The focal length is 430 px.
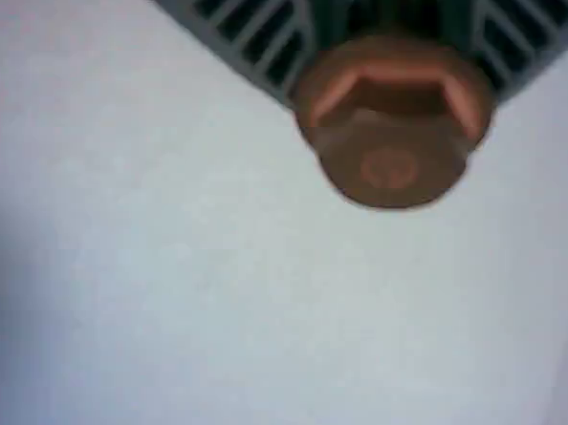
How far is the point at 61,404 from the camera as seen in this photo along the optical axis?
0.266 meters

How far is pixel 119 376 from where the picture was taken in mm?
270

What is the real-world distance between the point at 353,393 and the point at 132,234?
17.3 centimetres

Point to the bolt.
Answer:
(388, 133)

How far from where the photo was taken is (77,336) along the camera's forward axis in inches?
10.77

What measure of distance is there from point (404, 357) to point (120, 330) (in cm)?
18.0

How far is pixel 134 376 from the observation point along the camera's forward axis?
0.888 feet

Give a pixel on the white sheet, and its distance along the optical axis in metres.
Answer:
[169,306], 0.279 metres

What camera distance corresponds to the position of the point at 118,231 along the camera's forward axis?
0.936 feet

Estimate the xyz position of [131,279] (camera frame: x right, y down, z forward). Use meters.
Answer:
(-0.099, 0.043, 0.281)

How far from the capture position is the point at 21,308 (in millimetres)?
276

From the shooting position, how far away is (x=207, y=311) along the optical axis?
27.8 centimetres

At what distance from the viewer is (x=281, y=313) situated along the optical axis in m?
0.279

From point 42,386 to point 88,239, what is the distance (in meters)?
0.095

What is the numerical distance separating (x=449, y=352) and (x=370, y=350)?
0.162ft

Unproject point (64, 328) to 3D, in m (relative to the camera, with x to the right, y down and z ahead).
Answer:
(-0.140, 0.074, 0.274)
